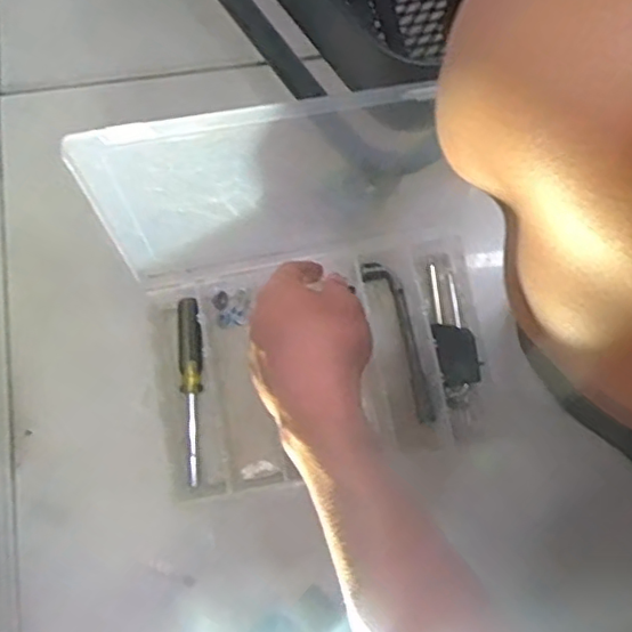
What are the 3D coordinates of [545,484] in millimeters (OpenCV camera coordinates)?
(193, 141, 555)

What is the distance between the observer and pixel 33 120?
1.951 ft

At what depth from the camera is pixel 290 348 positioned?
394 mm

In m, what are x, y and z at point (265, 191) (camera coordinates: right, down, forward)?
(-0.037, -0.091, 0.482)

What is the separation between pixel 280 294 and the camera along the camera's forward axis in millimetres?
417

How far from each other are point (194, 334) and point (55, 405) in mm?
130

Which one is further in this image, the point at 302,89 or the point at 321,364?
the point at 302,89

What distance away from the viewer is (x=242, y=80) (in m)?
0.608

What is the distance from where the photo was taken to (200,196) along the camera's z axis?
47.8 cm

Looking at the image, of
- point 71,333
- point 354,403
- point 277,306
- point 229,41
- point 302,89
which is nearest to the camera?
point 354,403

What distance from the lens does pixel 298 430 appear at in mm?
370

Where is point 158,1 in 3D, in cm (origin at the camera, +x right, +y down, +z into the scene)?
(-15.3, -30.4, 63.9)

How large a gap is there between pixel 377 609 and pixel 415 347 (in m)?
0.275

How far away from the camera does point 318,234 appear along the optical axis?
540 millimetres

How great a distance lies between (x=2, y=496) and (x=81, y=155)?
30.0cm

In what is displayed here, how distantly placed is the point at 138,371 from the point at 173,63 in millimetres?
292

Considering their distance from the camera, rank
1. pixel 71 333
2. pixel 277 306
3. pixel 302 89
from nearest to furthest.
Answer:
pixel 277 306 < pixel 302 89 < pixel 71 333

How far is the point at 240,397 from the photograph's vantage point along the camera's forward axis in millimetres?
562

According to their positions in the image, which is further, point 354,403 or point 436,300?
point 436,300

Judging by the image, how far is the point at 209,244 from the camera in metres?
0.535

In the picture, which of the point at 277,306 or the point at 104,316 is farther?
the point at 104,316

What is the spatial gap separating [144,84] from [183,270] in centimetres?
19.3

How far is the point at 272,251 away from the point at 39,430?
247 mm
